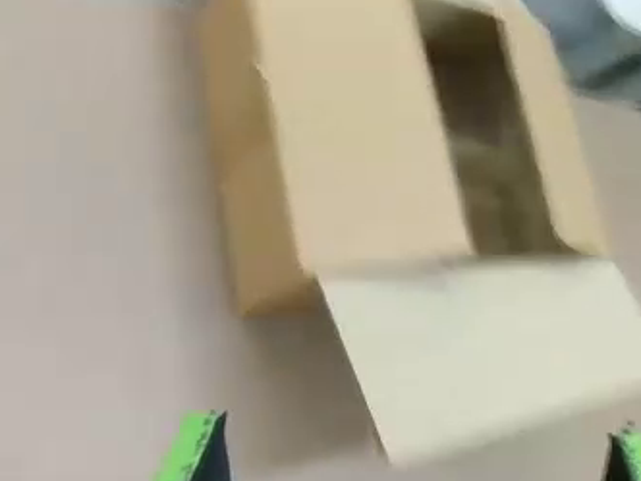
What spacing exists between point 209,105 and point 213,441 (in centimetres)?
44.7

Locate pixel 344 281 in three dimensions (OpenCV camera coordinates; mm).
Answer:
(15, 26, 446)

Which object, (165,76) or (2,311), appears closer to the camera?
(2,311)

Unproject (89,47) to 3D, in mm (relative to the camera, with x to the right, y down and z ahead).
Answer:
(-180, -150, 512)

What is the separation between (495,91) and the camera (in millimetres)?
738

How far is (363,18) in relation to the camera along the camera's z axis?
20.03 inches

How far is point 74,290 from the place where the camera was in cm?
45.9

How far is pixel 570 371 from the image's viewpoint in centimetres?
50.8

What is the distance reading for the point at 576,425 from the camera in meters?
0.70

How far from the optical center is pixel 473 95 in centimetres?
74.8

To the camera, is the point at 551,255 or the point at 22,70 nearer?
the point at 22,70

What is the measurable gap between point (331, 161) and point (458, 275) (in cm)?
12.8

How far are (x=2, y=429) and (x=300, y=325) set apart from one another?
24.2 centimetres

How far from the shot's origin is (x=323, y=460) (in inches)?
20.73

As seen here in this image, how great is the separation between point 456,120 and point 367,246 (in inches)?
12.16

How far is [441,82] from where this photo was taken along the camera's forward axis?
2.376ft

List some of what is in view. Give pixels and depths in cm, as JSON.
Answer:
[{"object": "box", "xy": [394, 161], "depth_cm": 48.8}]

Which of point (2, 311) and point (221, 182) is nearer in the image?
point (2, 311)
